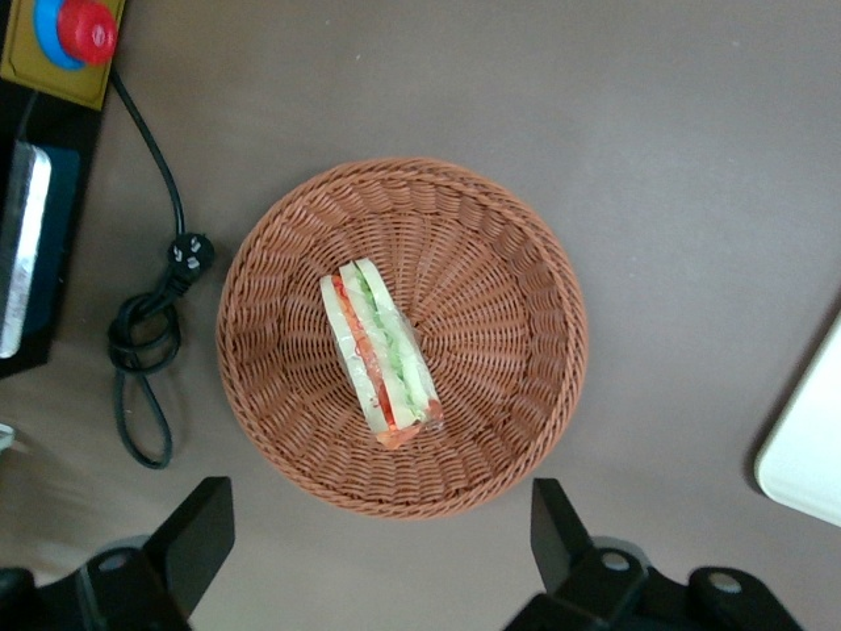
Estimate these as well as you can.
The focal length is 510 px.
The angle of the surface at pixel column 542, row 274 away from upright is 24°.
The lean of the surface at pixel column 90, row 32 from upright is 16°.
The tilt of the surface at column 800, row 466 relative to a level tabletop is 0°.
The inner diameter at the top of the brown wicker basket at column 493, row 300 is 0.27 m.
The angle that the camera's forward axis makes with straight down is 11°.
